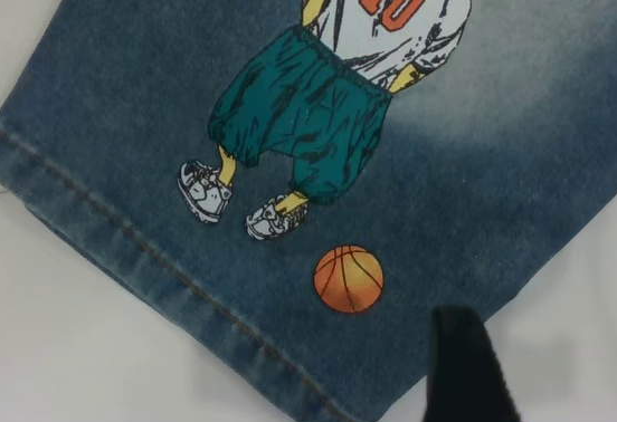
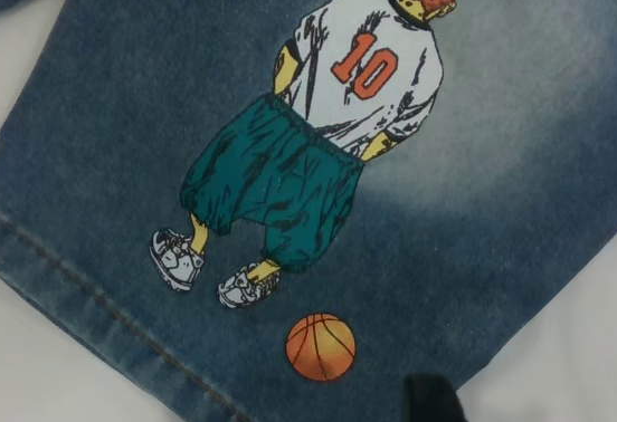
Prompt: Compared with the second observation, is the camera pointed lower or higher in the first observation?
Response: lower

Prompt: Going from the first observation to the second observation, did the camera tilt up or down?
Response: up

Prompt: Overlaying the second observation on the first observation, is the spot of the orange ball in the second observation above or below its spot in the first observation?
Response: below

